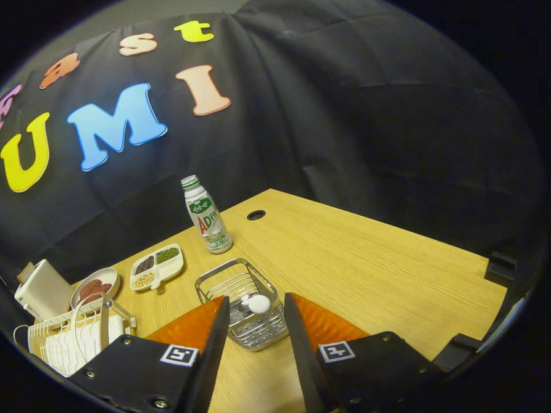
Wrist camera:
Measured from the camera, the wooden table at (381, 278) is 0.250 metres away.
Measured from the camera, the plate at (109, 277) is 0.397 metres away.
The extra depth of the spot at pixel (391, 164) over the spot at pixel (335, 254) is 0.334 metres.
The distance between the lens and the spot at pixel (230, 361) is 0.176 metres.
Seen from the camera, of the spot at pixel (118, 258) and the spot at pixel (193, 114) the further one is the spot at pixel (193, 114).
distance from the plate at (109, 277) to the wooden table at (381, 278) is roughly 0.654 metres
Judging by eye, the spot at pixel (211, 148) is 0.752 metres from the camera.
In camera coordinates, the spot at pixel (269, 190) has a depth of 0.770 metres.
